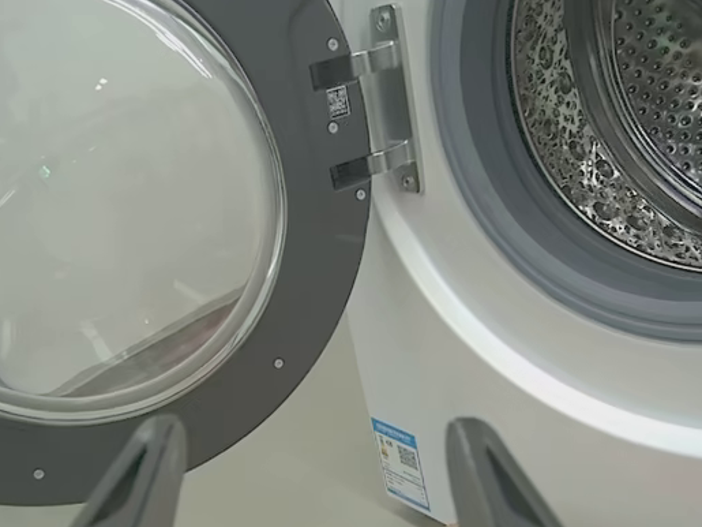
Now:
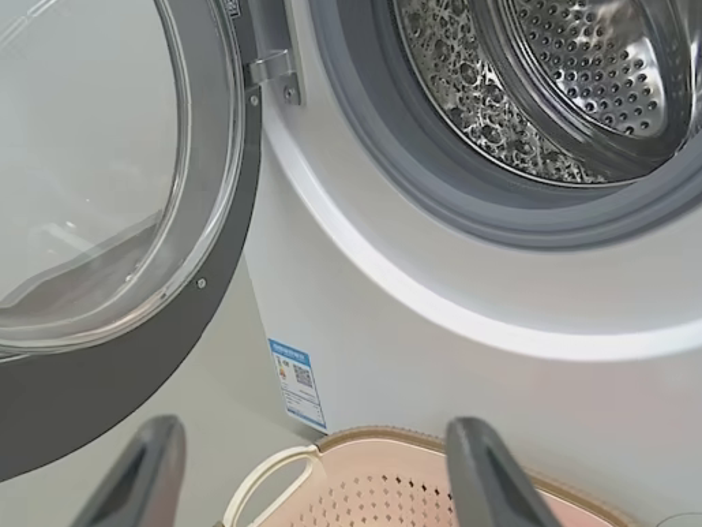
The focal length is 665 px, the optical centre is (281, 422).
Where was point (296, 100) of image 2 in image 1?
[414, 188]
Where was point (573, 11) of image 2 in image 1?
[687, 86]
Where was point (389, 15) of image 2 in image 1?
[509, 101]
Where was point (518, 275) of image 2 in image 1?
[657, 367]
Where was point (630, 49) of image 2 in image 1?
out of view
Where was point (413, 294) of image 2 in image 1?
[535, 382]
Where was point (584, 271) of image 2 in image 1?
out of view
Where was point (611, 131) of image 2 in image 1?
out of view
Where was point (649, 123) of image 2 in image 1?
out of view
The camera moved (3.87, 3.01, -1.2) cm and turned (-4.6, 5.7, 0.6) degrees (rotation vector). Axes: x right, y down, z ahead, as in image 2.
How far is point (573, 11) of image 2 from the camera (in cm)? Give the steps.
In image 1: (687, 86)
Lens distortion: too large to triangulate
Estimated depth ≈ 66.1 cm
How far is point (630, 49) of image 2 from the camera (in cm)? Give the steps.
In image 1: out of view, so can't triangulate
Estimated depth ≈ 64.6 cm
